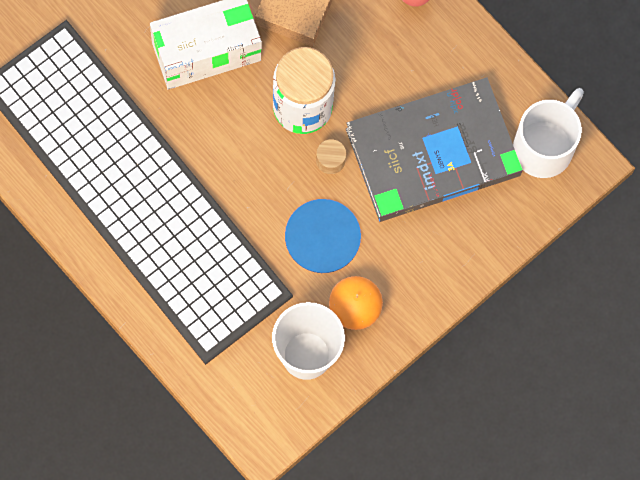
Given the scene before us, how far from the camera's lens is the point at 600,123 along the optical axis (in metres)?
3.658

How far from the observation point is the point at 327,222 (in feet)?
9.775

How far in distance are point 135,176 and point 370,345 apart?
0.340m

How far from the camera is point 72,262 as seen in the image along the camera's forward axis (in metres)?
2.963

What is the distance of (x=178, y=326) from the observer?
115.45 inches

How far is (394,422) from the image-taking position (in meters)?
3.537

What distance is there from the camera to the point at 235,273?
2947mm

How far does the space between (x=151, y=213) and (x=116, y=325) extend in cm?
13.8

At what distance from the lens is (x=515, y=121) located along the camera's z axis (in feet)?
9.914

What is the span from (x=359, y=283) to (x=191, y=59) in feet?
1.080

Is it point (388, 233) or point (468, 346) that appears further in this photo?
point (468, 346)

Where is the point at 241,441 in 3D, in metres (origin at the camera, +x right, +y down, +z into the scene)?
(-0.090, 0.232, 2.914)

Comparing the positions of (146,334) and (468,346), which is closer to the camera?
(146,334)

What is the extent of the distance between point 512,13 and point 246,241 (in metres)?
0.888

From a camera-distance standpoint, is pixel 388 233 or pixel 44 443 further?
pixel 44 443

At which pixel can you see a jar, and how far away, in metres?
(303,90), 2.895 metres

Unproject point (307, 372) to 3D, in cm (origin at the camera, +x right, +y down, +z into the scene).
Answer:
(-1.4, 14.9, 284.0)

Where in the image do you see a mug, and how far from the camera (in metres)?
(548, 136), 3.014 metres

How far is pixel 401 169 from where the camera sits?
117.23 inches
